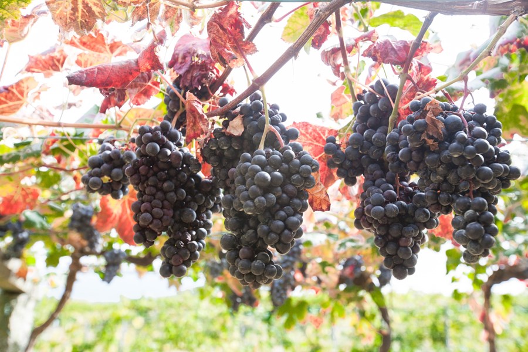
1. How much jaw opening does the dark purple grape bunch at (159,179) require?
About 0.085 m.
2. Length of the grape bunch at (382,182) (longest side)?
0.214 m or so.
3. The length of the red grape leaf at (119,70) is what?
Approximately 0.113 m.
